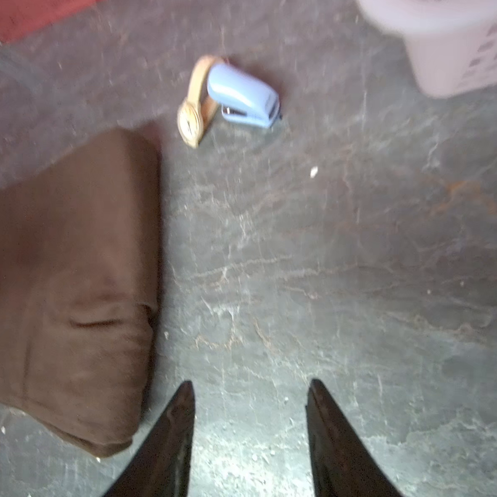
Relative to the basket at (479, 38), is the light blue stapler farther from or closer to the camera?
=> Farther
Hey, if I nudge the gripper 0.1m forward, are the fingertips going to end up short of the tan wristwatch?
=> Yes
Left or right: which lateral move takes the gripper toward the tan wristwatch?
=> Left
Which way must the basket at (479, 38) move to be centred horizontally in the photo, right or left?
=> Left
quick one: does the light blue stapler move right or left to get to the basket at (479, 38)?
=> Right
